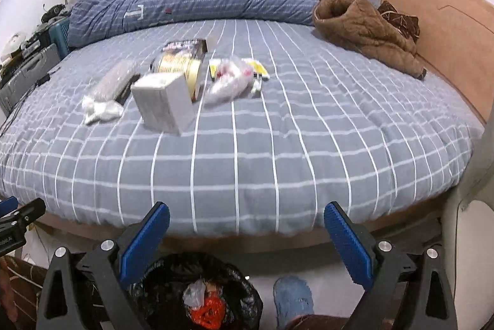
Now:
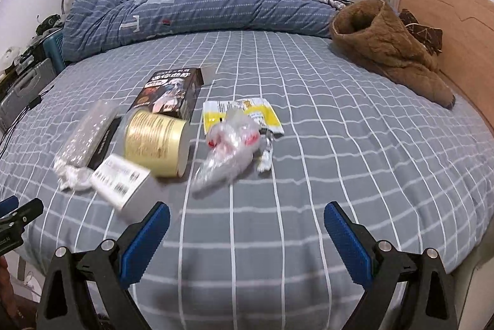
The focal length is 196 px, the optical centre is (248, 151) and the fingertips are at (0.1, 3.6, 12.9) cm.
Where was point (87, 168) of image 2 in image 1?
[114, 102]
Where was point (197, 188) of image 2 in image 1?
[208, 100]
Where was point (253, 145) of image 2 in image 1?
[247, 76]
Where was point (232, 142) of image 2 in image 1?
[233, 72]
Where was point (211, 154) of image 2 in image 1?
[218, 80]
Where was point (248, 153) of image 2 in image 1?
[245, 81]
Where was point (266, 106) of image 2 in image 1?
[257, 63]
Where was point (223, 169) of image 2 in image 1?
[227, 89]
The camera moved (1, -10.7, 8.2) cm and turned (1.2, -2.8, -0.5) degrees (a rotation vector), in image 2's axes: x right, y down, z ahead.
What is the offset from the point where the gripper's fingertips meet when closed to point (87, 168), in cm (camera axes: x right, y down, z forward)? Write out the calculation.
Same point in image 1: (114, 102)
Lens distortion: too large to triangulate
Depth ~ 21.1 cm
Right of the camera ~ -23.2 cm
Down from the camera ~ 2.5 cm
From the fingertips = (right, down, depth) - fingertips = (-23.2, 2.5, 21.1) - (0.1, 3.6, 12.9) = (-23.3, -1.1, 8.2) cm
Would closing now pinch that exact spot? no
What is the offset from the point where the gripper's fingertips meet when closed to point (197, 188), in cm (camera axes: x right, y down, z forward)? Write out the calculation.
Same point in image 1: (208, 100)
Lens distortion: small
With the camera's turn undone = (208, 100) rotated by (-1.2, 2.8, 0.5) degrees = (218, 104)
Shift in y = 104 - 188 = -84 px
Pixels from centre = 104 - 151 = -47 px
Depth = (focal length * move down - pixels from centre * move ahead) / shift = (196 * (-10.7) - (-47) * 8.2) / (-84) = (-2097.2 - (-385.4)) / (-84) = -1711.8 / (-84) = 20.4 cm
Right of the camera ~ -5.5 cm
Down from the camera ~ 4.0 cm
From the fingertips = (right, down, depth) - fingertips = (-5.5, 4.0, 20.4) - (0.1, 3.6, 12.9) = (-5.6, 0.4, 7.5) cm
Would closing now pinch that exact spot? no
